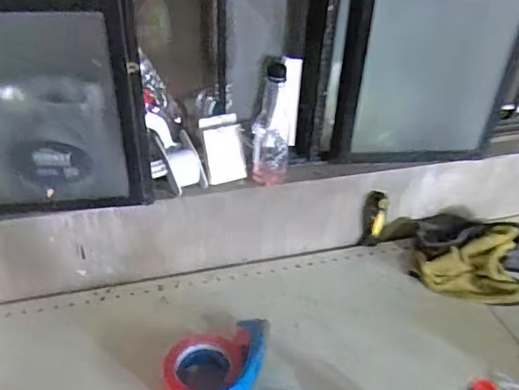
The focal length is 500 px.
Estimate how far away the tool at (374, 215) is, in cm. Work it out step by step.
Opposite edges: (378, 190), (368, 246)
True span across the line of sight ~ 10.6 cm
Span in the image = sqrt((378 - 368)**2 + (246 - 190)**2) = 57 px
Depth = focal length * true span / span in the image = 500 * 10.6 / 57 = 93.0 cm
